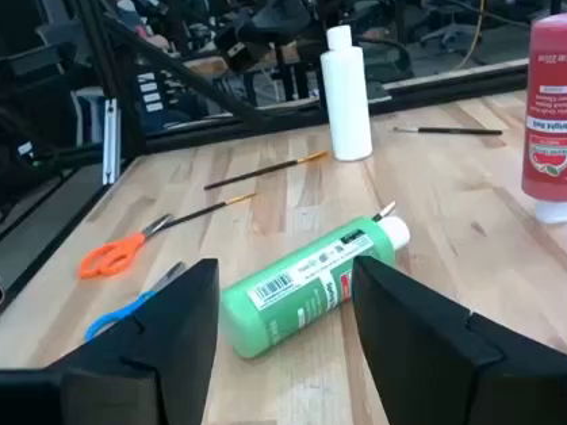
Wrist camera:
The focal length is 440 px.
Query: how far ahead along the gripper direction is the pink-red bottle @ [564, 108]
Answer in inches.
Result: Only counting the approach direction, the pink-red bottle @ [564, 108] is forward of the fingertip plane by 8.6 inches.
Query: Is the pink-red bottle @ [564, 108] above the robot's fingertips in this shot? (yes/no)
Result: Yes.
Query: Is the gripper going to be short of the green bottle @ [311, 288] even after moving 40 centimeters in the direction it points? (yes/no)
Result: no
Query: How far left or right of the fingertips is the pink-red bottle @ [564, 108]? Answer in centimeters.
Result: The horizontal offset in the image from the tool tip to the pink-red bottle @ [564, 108] is 21.1 centimeters right.
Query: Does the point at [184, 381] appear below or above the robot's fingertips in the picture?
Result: The point at [184, 381] appears below the robot's fingertips in the picture.
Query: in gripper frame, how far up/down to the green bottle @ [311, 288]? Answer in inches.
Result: The gripper's vertical error to the green bottle @ [311, 288], expressed in its own frame, is 4.1 inches down.
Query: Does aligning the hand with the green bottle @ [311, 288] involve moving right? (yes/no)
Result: yes
